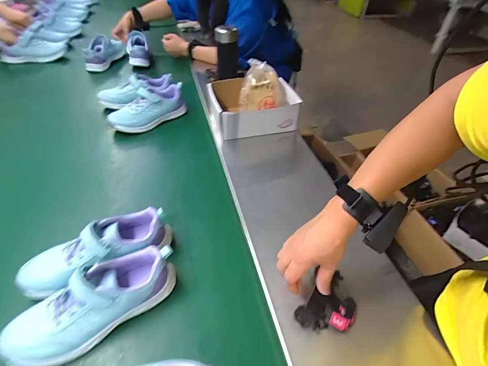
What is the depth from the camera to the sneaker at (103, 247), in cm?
47.6
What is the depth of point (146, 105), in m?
0.79
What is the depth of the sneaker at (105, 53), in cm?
117.0
